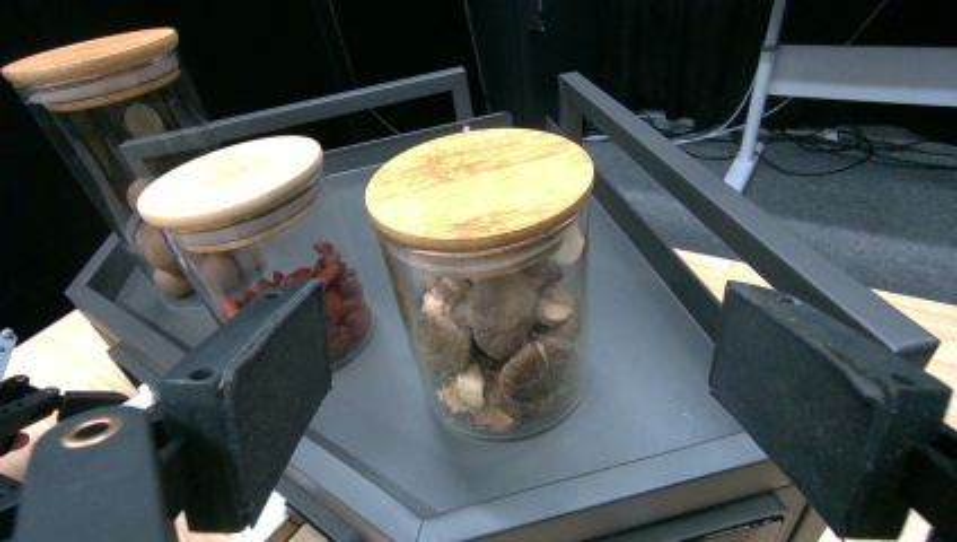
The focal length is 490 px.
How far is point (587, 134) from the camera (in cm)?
203.4
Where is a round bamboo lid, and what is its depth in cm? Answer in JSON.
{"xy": [104, 55], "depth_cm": 19.4}
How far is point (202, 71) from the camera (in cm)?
108.8
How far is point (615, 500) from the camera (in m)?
0.13
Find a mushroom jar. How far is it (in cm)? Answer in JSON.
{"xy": [477, 197], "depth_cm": 13.4}
